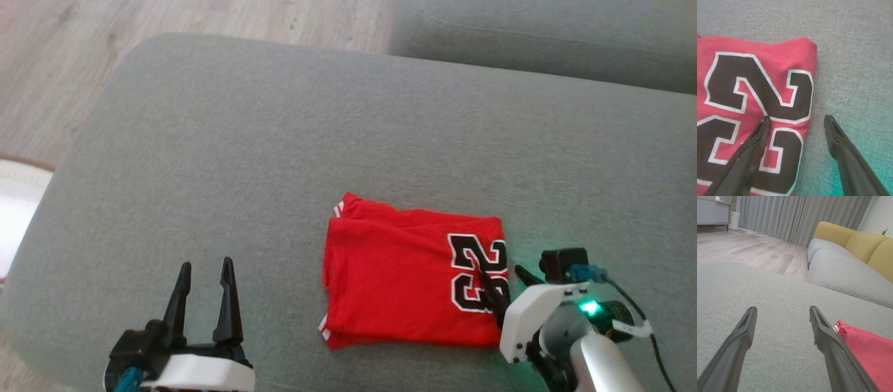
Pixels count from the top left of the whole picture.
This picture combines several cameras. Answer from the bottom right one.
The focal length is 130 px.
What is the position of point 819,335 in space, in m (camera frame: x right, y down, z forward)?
(0.015, 0.026, 0.083)

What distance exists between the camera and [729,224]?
2.77 metres

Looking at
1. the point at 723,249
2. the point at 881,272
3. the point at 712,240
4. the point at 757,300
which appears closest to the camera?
the point at 757,300

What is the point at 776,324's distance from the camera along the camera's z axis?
0.792ft

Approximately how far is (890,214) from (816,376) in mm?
2703

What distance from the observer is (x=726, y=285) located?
12.20 inches

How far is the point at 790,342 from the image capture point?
217 millimetres

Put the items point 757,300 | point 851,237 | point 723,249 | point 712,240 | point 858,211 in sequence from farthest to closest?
point 858,211 → point 851,237 → point 712,240 → point 723,249 → point 757,300

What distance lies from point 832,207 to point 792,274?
2.55 meters

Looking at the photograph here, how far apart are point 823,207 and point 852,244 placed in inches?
59.63

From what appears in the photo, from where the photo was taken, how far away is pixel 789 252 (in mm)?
2501

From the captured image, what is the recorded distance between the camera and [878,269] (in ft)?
4.46

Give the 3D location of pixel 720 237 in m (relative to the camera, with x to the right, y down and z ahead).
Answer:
(-1.210, -0.927, 2.083)

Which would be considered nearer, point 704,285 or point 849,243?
point 704,285

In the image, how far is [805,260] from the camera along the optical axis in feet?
7.63

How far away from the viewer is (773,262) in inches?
68.80

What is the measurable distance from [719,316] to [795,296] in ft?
0.62

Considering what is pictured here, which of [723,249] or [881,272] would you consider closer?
[881,272]

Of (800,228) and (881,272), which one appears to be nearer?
(881,272)

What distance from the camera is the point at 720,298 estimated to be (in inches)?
10.31

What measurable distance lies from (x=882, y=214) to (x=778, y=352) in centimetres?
295.3

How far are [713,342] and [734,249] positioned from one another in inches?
72.88

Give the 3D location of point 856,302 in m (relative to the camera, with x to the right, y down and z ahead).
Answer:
(0.192, 0.028, 0.431)
